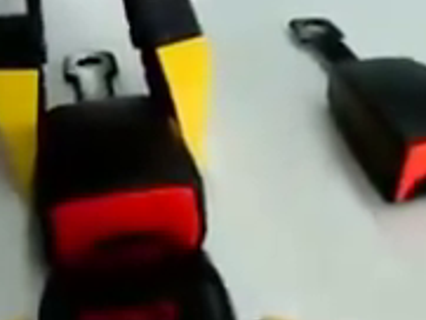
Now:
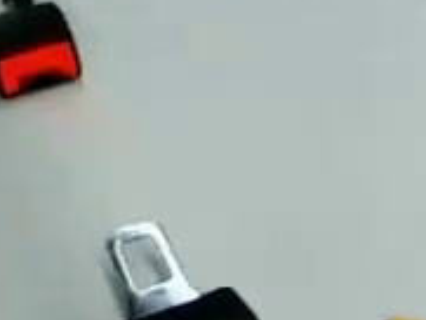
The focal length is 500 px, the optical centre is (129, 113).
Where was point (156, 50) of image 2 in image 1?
out of view
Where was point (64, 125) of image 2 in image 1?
out of view
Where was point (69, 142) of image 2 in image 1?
out of view
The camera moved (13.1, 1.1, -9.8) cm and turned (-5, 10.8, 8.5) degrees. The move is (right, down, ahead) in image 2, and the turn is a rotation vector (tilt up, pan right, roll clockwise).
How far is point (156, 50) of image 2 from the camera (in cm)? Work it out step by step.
In image 1: out of view, so can't triangulate
Estimated depth ≈ 30.1 cm
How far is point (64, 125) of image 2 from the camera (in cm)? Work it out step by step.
In image 1: out of view, so can't triangulate
Estimated depth ≈ 25.6 cm
